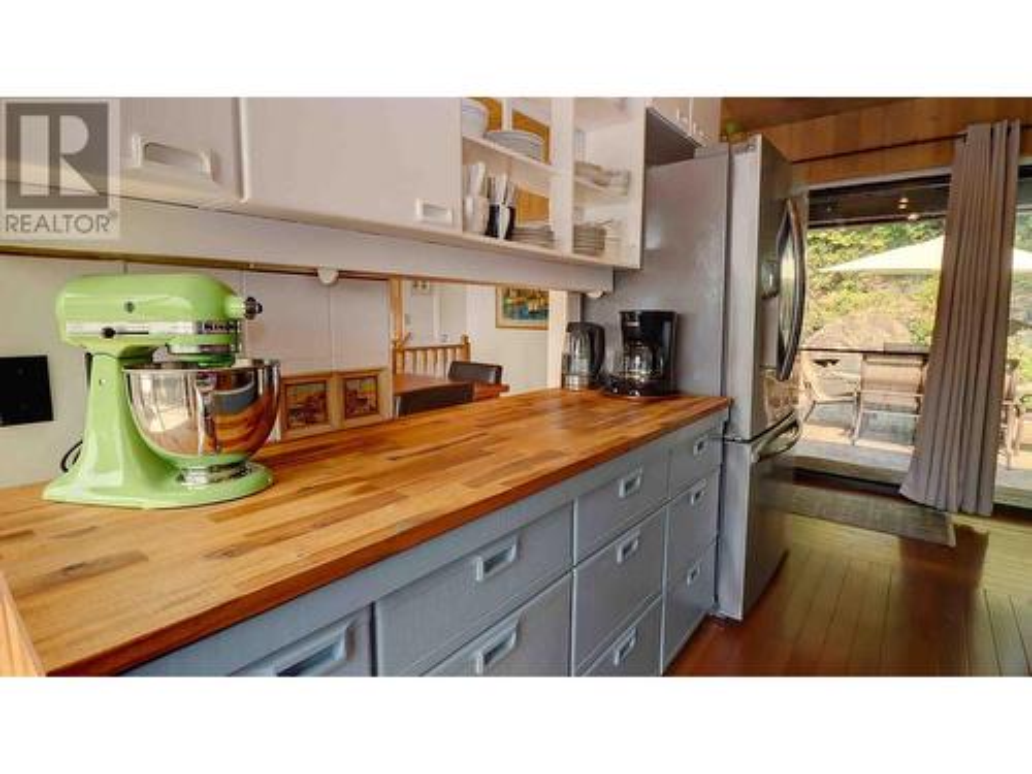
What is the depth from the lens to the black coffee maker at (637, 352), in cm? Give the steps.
Opposite edges: (641, 309), (641, 396)
True size across the line of sight ≈ 32.7 cm
Size in pixels = 396 − 309 = 87 px
Focal length ≈ 530 px
Depth = focal length × true size / size in pixels = 530 × 32.7 / 87 = 199.2 cm
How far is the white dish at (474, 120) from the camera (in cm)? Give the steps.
Opposite edges: (473, 99), (473, 136)
True size across the line of sight ≈ 9.5 cm
Size in pixels = 136 − 99 = 37 px
Depth = focal length × true size / size in pixels = 530 × 9.5 / 37 = 136.1 cm
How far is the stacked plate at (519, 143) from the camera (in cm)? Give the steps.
Opposite edges: (485, 133), (546, 155)
True size across the line of sight ≈ 18.8 cm
Size in pixels = √((546 − 485)² + (155 − 133)²) = 65 px
Depth = focal length × true size / size in pixels = 530 × 18.8 / 65 = 153.3 cm
